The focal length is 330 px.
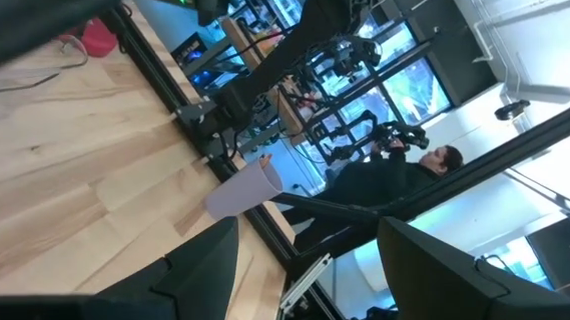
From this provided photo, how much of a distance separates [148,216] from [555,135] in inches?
27.12

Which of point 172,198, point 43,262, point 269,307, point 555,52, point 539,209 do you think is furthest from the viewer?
point 539,209

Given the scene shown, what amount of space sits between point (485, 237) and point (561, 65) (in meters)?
1.96

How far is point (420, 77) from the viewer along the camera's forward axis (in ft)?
13.87

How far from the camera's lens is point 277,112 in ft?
6.36

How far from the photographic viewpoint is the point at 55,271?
0.992ft

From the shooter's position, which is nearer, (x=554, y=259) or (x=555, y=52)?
(x=555, y=52)

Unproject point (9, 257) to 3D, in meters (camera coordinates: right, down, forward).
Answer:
(-0.239, 0.085, 0.277)

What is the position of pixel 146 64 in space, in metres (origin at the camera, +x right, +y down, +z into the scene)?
(-0.279, -0.193, 0.657)

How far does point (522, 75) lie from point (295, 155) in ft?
9.46

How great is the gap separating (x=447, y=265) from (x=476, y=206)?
14.427 ft

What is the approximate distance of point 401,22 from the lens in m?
4.11

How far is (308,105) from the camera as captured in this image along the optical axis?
238.3cm

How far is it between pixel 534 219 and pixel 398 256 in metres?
4.56

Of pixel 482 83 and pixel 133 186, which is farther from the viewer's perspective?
pixel 482 83

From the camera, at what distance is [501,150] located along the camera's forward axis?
593 mm

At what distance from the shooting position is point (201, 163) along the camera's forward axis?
66.5cm

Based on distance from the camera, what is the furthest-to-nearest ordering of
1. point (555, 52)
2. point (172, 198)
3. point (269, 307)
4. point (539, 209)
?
point (539, 209) > point (555, 52) > point (269, 307) > point (172, 198)

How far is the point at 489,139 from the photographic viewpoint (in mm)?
3983

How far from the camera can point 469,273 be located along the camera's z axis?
0.221 feet

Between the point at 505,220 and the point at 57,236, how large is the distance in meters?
4.41

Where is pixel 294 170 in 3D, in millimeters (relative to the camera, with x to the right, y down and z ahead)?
(96, 113, 3461)

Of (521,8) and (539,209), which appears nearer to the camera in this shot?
(521,8)
